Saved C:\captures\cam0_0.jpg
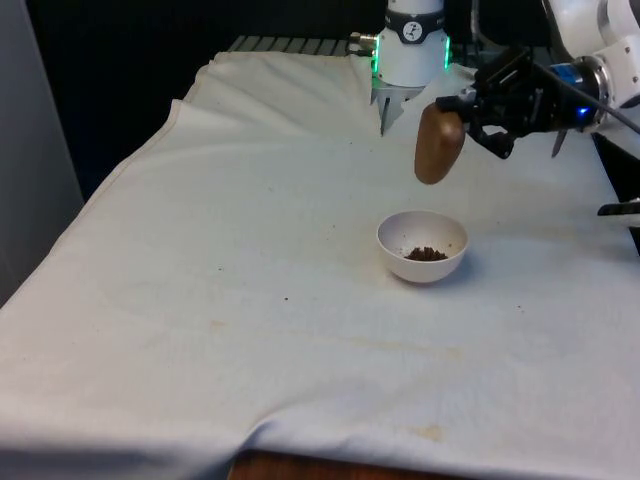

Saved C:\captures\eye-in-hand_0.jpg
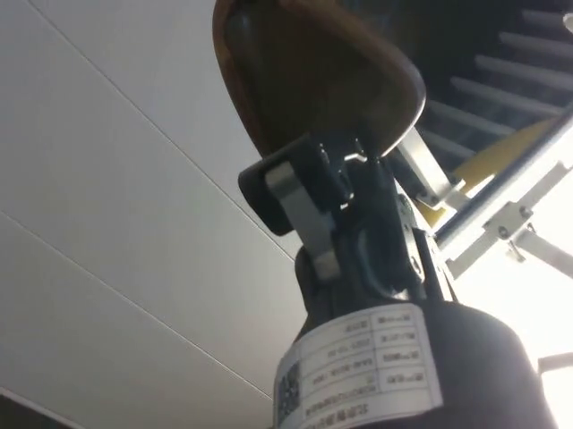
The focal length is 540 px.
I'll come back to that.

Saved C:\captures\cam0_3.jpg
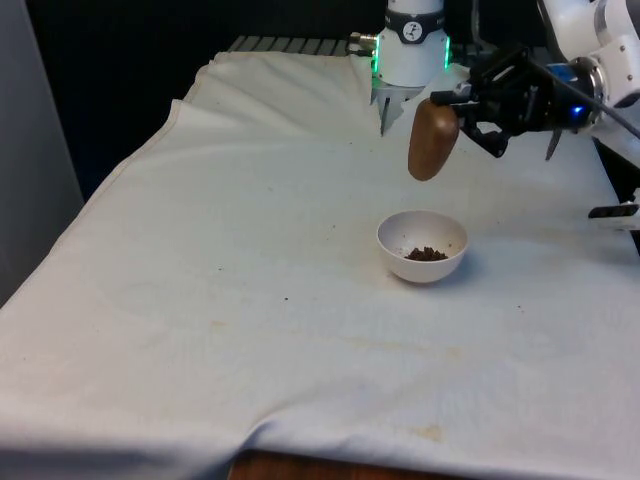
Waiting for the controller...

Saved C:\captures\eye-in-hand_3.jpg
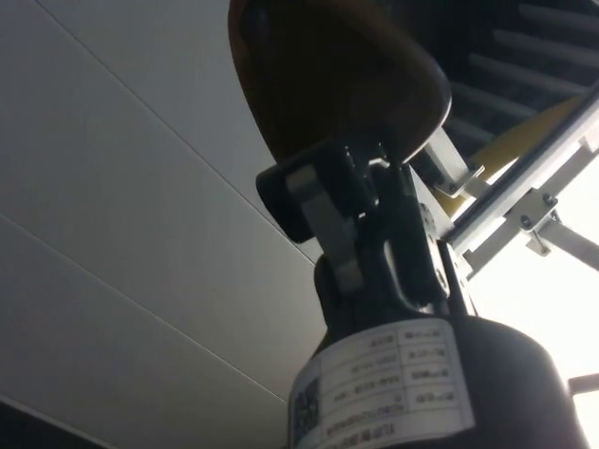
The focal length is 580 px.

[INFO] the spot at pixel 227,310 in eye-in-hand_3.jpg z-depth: 5 ft
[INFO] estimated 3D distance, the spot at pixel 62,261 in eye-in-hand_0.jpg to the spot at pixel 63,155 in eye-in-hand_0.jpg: 1 ft
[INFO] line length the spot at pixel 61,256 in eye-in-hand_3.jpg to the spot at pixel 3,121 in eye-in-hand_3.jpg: 1 ft
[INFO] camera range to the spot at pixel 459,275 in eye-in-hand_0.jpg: 5 ft
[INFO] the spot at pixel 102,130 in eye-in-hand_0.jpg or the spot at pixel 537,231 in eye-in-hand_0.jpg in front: the spot at pixel 102,130 in eye-in-hand_0.jpg
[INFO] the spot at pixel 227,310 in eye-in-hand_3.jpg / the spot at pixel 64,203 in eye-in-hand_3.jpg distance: 2 ft
